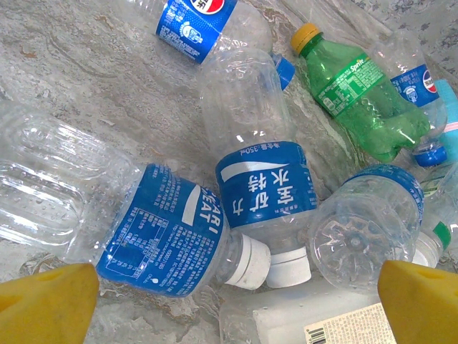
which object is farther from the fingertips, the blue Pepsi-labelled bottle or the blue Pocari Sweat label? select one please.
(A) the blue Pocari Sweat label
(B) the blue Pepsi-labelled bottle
B
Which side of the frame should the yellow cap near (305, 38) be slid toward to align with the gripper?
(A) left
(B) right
A
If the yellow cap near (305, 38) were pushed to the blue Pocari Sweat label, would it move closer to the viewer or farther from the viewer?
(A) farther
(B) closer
B
